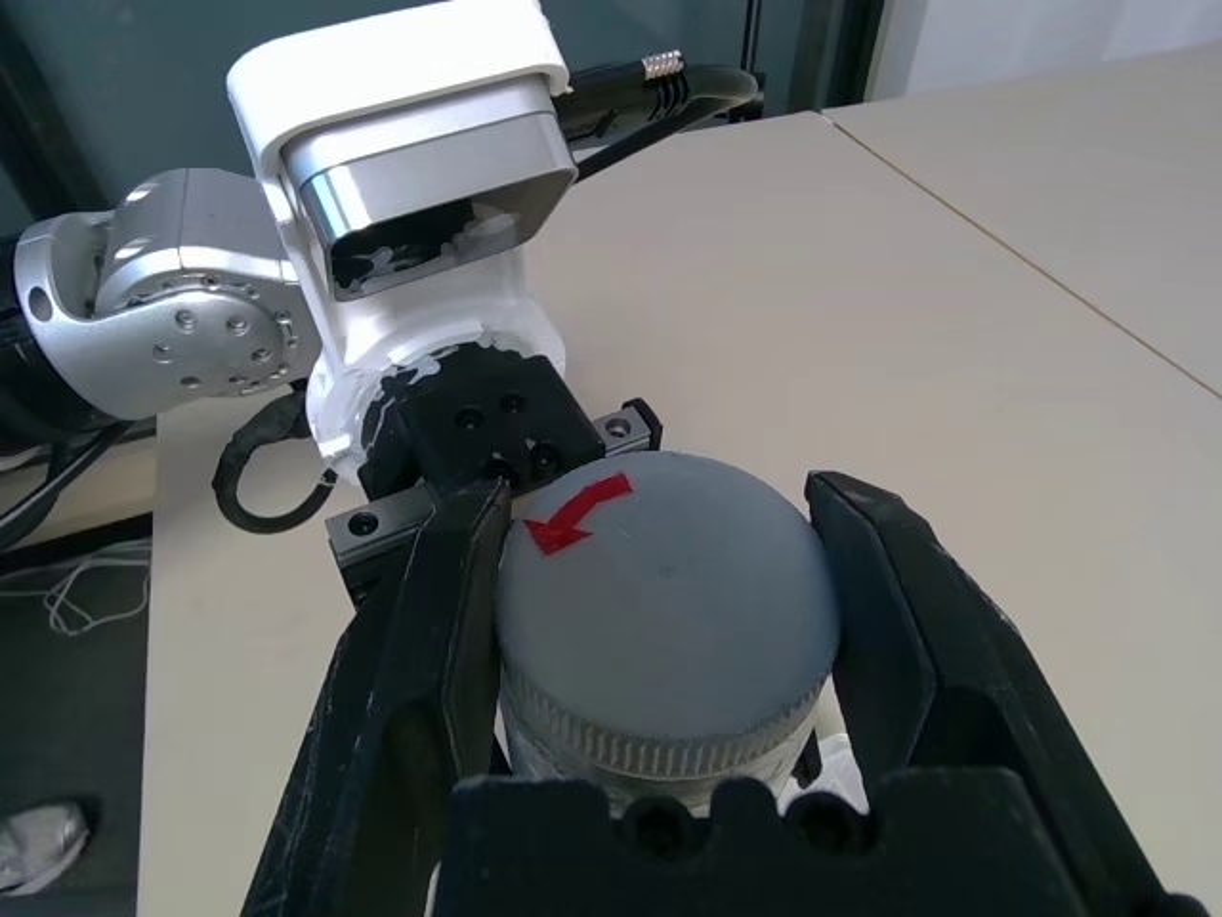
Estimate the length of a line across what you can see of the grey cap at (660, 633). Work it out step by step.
Real size: about 4.7 cm
Opposite edges: (499, 633), (839, 633)
Size in the image = 839 - 499 = 340 px
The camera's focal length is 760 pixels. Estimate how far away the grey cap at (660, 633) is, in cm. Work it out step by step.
Depth = focal length * real size / size in the image = 760 * 4.7 / 340 = 10.5 cm
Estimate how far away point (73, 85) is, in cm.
108.7
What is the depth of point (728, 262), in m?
0.560
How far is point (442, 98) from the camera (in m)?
0.132
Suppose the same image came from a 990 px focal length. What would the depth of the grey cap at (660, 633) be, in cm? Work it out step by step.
Depth = focal length * real size / size in the image = 990 * 4.7 / 340 = 13.7 cm
